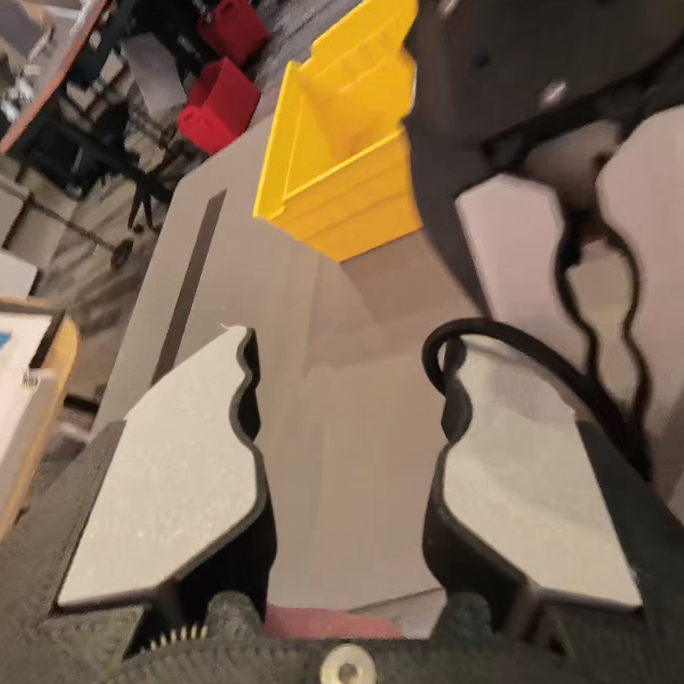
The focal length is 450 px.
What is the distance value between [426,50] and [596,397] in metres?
0.111

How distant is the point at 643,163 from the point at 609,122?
0.021m

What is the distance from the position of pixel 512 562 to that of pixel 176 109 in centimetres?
454.9

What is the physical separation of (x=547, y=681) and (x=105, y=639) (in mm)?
52

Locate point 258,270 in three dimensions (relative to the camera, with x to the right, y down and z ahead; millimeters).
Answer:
(-102, -87, 559)

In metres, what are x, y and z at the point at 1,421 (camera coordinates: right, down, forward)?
(-0.255, 0.060, 0.338)

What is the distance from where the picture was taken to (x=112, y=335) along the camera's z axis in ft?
9.008

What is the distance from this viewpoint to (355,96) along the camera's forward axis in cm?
49.8

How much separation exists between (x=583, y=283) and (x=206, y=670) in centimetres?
30.6

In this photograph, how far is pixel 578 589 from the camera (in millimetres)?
58

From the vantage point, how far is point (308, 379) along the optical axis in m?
0.416

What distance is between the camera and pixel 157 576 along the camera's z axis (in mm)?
62

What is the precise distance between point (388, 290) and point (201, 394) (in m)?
0.315

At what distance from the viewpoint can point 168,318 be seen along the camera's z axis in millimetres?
665

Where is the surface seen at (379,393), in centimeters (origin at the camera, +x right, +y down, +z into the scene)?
(3.0, 4.2, 35.6)

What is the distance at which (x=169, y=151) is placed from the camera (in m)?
3.462

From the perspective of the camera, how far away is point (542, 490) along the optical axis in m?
0.073

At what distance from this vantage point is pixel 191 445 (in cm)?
8.4
